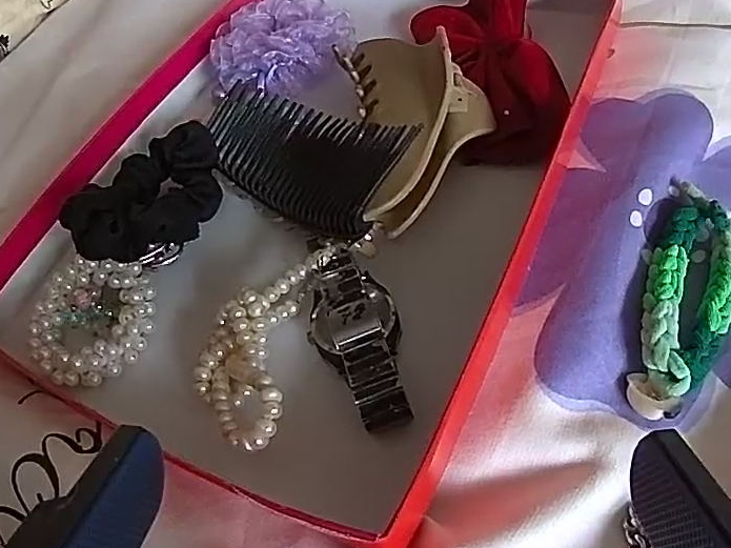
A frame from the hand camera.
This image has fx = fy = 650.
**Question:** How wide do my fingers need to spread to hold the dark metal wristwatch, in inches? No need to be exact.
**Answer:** around 1 inch

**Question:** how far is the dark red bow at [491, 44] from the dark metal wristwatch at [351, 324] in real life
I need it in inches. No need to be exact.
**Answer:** around 6 inches

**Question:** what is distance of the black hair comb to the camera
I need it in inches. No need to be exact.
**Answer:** around 10 inches

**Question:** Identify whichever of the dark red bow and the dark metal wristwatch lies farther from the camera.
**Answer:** the dark red bow

